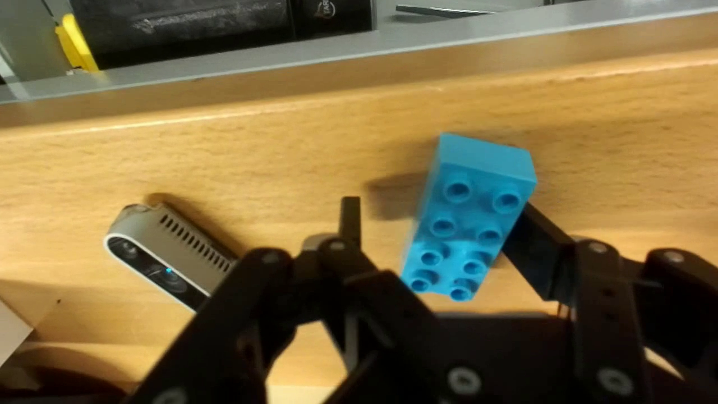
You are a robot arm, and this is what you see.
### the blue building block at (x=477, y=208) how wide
approx. 0.034 m

